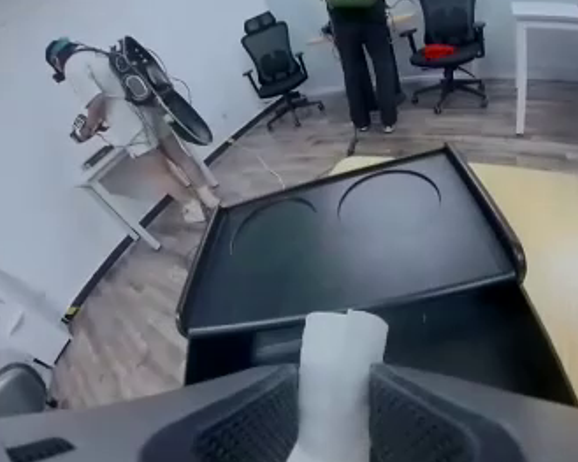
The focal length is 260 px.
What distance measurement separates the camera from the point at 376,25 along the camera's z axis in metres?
1.459

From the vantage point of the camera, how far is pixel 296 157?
220.2cm

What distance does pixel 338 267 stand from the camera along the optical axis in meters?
0.177

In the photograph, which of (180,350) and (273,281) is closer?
(273,281)

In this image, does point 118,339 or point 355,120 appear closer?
point 118,339

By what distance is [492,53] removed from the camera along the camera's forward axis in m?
1.821

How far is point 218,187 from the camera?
2415mm

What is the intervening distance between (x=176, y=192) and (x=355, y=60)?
1.607 metres

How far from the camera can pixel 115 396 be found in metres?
1.230

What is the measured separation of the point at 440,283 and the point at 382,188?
0.315 feet

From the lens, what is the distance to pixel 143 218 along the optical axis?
249.9 centimetres

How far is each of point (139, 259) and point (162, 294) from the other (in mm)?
665

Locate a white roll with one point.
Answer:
(339, 362)

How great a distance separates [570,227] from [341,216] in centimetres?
22.5

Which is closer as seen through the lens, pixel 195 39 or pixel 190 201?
pixel 190 201

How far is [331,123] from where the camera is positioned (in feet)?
7.953

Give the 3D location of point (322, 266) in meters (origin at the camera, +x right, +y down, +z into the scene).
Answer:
(0.023, 0.024, 0.183)

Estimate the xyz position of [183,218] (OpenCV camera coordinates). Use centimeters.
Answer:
(-90.8, -10.7, 227.5)
